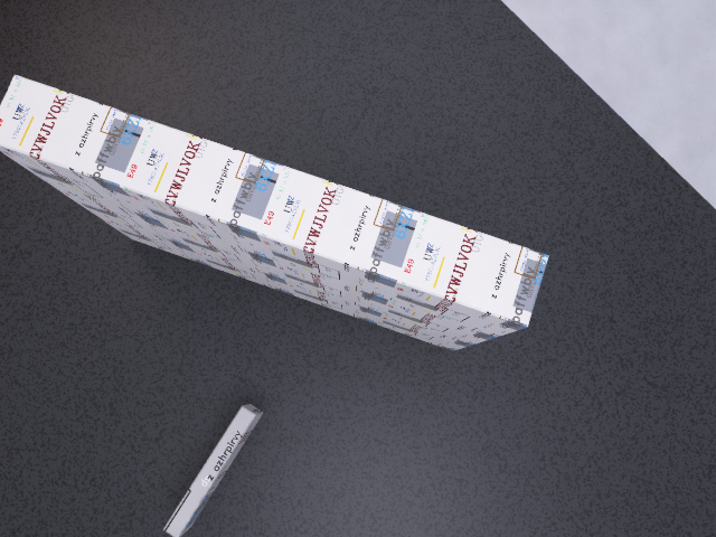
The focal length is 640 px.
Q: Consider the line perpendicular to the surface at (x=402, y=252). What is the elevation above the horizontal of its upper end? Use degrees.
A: Around 90°.
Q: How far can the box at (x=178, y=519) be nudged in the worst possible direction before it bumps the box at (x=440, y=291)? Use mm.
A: Around 77 mm.
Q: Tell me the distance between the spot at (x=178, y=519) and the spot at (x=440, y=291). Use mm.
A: Around 231 mm.
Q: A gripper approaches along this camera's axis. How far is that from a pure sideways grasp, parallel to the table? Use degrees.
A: Around 80°.
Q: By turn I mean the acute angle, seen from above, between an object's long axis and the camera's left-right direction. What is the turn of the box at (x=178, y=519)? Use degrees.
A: Around 58°.
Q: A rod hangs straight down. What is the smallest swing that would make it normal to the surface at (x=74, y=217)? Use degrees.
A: Around 0°.
